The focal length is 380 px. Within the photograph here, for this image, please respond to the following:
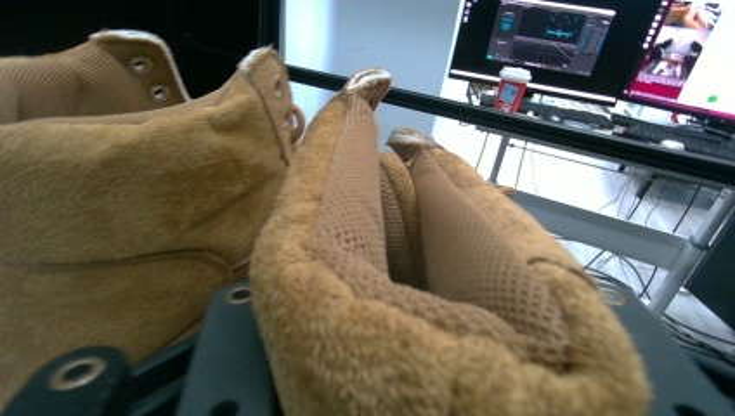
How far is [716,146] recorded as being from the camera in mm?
1096

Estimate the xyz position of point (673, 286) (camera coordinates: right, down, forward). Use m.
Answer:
(1.132, 0.294, 1.379)

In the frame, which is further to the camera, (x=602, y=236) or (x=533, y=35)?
(x=602, y=236)

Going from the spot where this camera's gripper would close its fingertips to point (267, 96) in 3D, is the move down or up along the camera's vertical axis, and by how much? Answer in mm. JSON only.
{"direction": "up", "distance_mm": 48}

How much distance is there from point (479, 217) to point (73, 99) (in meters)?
0.149

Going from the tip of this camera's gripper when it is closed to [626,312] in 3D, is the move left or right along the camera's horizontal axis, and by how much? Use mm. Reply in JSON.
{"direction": "right", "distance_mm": 42}

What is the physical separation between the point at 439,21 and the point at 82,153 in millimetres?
1469

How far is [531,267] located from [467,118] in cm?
90.3

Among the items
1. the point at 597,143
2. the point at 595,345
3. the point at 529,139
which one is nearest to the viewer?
the point at 595,345

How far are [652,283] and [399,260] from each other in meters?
1.887

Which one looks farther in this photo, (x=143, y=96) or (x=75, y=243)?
(x=143, y=96)

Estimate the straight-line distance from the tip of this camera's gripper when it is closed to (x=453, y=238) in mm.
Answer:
35

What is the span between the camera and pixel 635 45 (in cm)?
123.4

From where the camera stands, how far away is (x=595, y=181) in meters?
1.631

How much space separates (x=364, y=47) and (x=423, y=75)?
0.857 feet

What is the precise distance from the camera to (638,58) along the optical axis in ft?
4.081

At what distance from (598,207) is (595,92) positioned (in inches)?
19.08

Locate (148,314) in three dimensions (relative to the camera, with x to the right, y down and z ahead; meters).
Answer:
(-0.074, 0.036, 0.127)

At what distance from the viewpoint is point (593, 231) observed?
146.4 centimetres

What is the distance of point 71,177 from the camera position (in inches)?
3.70

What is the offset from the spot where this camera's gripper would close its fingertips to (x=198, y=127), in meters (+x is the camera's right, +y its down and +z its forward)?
(-0.060, -0.031, 0.003)

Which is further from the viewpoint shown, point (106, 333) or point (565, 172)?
point (565, 172)

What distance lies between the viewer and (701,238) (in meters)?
1.287

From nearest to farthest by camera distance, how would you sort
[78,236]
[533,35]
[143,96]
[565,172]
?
[78,236], [143,96], [533,35], [565,172]

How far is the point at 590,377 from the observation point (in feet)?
0.166

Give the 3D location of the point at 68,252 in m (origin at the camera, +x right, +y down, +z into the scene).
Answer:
(-0.082, 0.012, 0.102)

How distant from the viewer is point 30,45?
0.962m
